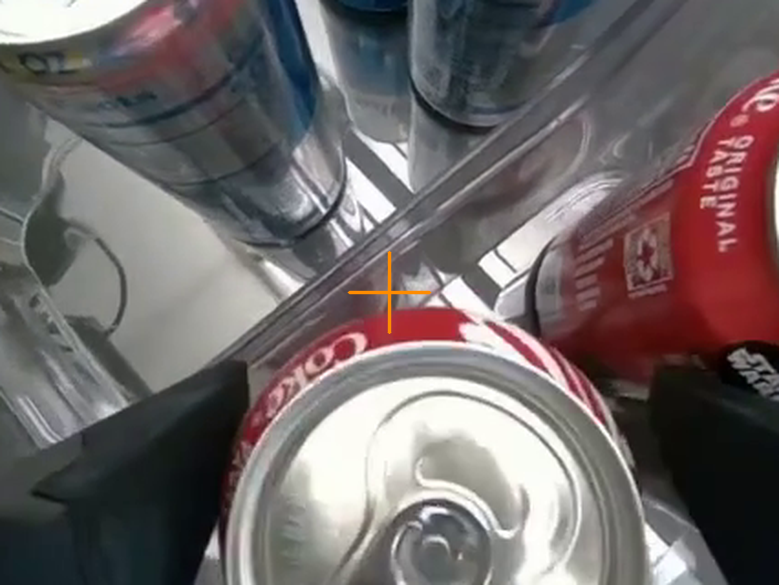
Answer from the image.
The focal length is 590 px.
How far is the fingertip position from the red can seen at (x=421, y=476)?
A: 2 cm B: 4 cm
B: 4 cm

